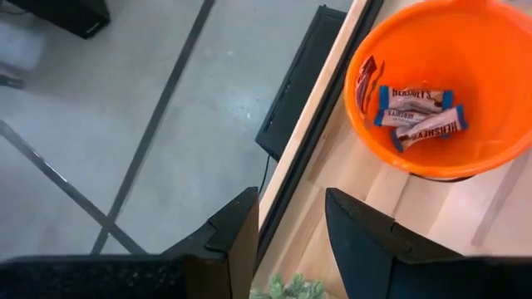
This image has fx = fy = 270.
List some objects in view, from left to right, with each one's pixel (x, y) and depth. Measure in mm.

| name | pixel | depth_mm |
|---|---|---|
| black rectangular box | [273, 135] | 801 |
| Hershey's candy bar | [389, 117] | 355 |
| Hershey's candy bar | [422, 100] | 344 |
| Hershey's candy bar | [452, 120] | 317 |
| orange plastic bucket | [480, 51] | 273 |

